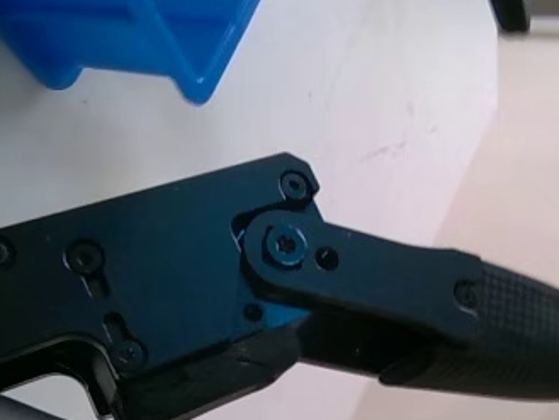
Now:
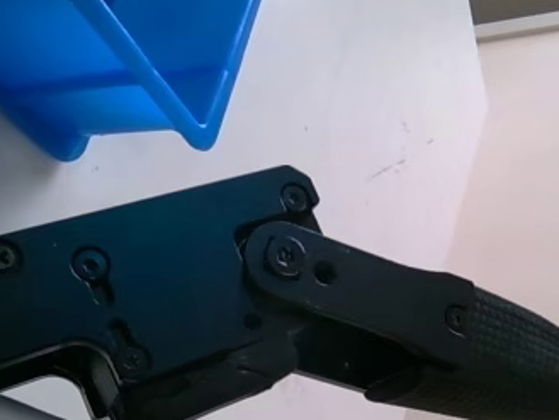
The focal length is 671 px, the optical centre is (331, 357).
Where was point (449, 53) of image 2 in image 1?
[465, 43]
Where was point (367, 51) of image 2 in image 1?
[383, 28]
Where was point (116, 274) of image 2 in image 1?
moved
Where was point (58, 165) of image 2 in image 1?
[46, 93]
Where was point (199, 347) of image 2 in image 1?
moved
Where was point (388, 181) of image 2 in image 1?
[383, 162]
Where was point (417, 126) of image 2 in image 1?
[421, 112]
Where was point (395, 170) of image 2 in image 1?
[392, 153]
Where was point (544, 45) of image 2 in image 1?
out of view
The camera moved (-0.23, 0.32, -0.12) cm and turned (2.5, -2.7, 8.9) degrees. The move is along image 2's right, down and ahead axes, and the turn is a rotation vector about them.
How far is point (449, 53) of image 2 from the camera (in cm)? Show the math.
In image 1: (465, 43)
Lens distortion: small
With the camera's turn undone = (465, 43) rotated by (-2.5, 2.7, -8.9) degrees = (447, 56)
Parallax in y = 56 - 53 = 3 px, too small to triangulate
Depth ≈ 66.7 cm
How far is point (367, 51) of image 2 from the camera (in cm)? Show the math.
In image 1: (383, 28)
Lens distortion: small
With the camera's turn undone = (383, 28) rotated by (-2.5, 2.7, -8.9) degrees = (365, 56)
Parallax in y = 56 - 51 = 5 px, too small to triangulate
Depth ≈ 50.4 cm
